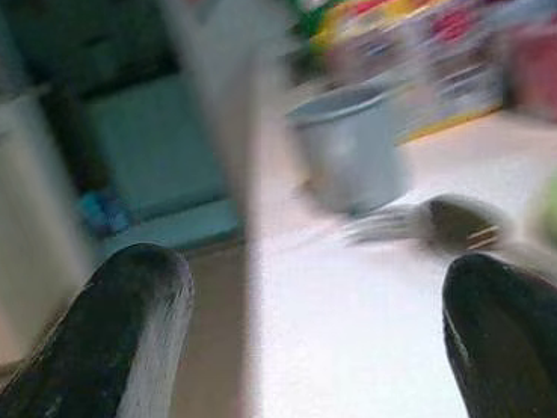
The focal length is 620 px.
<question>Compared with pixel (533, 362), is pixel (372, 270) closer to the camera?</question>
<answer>nope</answer>
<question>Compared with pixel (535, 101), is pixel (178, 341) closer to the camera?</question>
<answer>yep</answer>
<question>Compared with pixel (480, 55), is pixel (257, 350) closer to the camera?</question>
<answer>yep</answer>
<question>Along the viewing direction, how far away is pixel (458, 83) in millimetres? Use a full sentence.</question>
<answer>As far as I can tell, pixel (458, 83) is 574 mm from the camera.</answer>
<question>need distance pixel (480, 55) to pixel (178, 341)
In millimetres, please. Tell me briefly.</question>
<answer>Pixel (480, 55) and pixel (178, 341) sit about 539 mm from each other.</answer>
